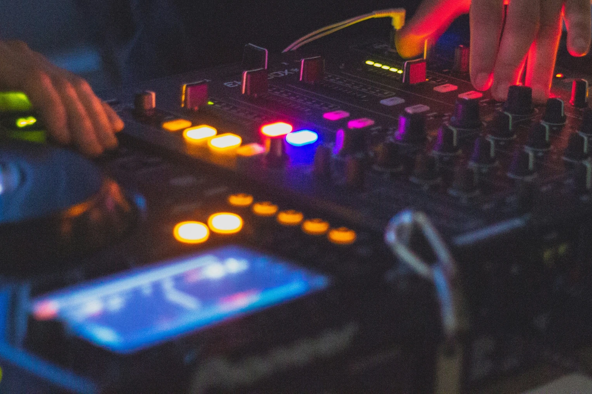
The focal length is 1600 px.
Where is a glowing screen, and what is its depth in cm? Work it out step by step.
Position in the image: (175, 298)
Edge pixels: (37, 317), (325, 276)
Size in pixels = √((325 - 37)² + (317 - 276)²) = 291 px
Physical size ≈ 14.0 cm
Distance = focal length · physical size / size in pixels = 1600 · 14.0 / 291 = 77.0 cm
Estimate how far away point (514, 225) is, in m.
0.844
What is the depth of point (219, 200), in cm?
87.0
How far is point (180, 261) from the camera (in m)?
0.804
